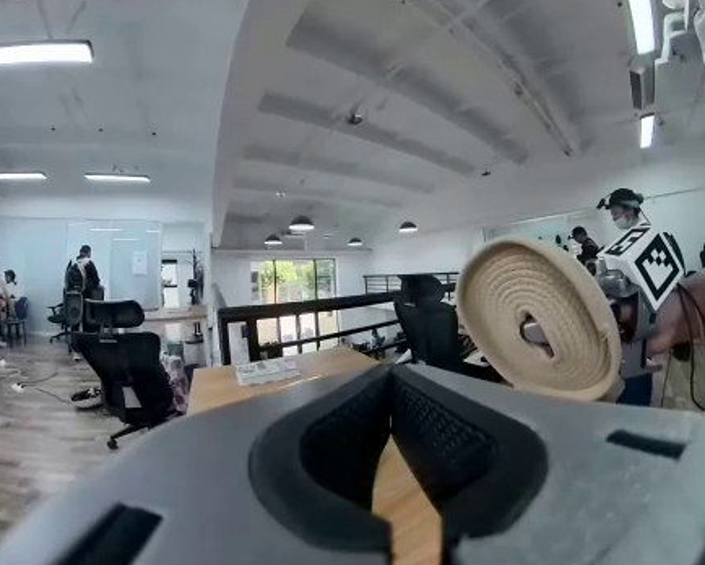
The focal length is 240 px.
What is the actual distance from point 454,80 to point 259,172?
4.22 m

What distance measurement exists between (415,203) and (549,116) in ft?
14.20

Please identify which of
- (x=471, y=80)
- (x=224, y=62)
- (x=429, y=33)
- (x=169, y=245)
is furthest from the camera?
(x=169, y=245)

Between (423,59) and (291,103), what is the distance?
1.97 metres

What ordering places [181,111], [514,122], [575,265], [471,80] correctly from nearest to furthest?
1. [575,265]
2. [471,80]
3. [181,111]
4. [514,122]

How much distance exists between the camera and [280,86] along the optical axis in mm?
2647

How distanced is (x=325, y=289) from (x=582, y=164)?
6971 mm

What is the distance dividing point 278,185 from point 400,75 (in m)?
3.91

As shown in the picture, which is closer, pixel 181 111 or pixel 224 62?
pixel 224 62

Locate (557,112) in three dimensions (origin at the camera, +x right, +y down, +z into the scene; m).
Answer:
(3.200, -2.612, 2.492)

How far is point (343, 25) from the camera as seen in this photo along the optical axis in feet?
5.48

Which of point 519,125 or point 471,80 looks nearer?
point 471,80

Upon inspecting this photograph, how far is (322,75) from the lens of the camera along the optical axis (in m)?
2.46

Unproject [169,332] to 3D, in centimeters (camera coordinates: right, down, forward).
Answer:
(-360.4, 105.0, 437.3)

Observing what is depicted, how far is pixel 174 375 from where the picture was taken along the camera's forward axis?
1.49 metres

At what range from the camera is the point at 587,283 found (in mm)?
138

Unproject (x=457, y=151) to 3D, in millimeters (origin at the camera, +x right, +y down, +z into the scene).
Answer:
(2225, -2797, 4490)

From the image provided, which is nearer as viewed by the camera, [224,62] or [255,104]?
[255,104]

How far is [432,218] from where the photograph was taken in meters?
6.32

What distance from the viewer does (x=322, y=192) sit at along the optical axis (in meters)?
5.97

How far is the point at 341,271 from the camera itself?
6.77m

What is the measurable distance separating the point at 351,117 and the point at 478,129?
103.17 inches

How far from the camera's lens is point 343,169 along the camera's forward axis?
5.07m
